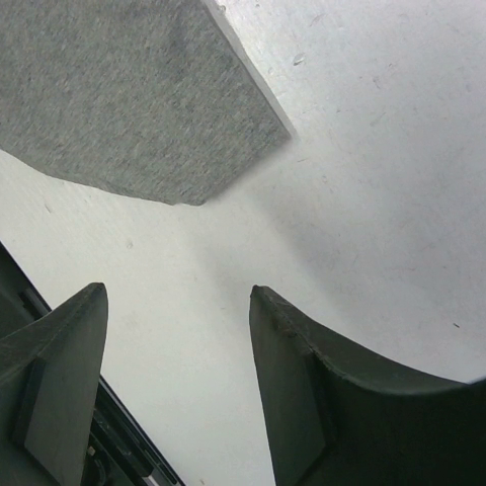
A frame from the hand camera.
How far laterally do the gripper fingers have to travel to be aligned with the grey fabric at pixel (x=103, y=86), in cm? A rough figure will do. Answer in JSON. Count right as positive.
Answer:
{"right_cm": -4}
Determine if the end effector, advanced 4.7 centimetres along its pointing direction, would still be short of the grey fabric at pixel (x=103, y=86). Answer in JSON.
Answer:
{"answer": true}
